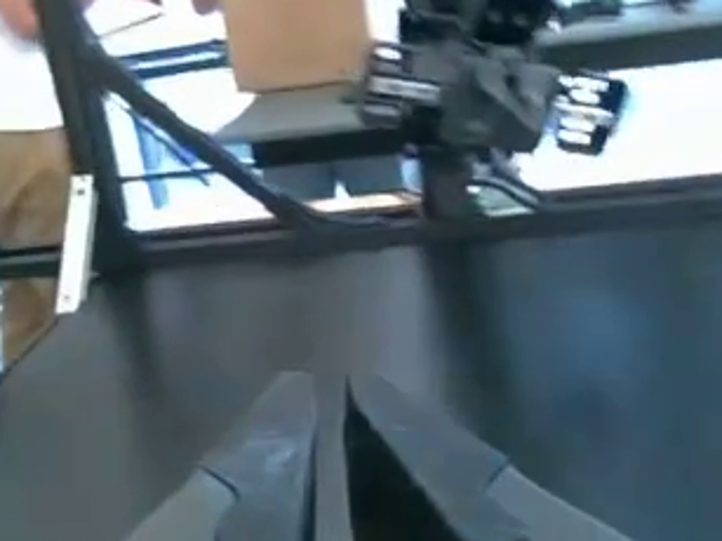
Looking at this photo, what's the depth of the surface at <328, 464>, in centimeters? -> approximately 43.6 cm
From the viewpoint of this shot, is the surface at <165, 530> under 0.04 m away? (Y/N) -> N
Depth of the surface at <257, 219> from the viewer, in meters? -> approximately 0.828 m
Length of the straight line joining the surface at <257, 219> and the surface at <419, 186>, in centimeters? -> approximately 18.1 cm
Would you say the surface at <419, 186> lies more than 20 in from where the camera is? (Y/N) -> Y
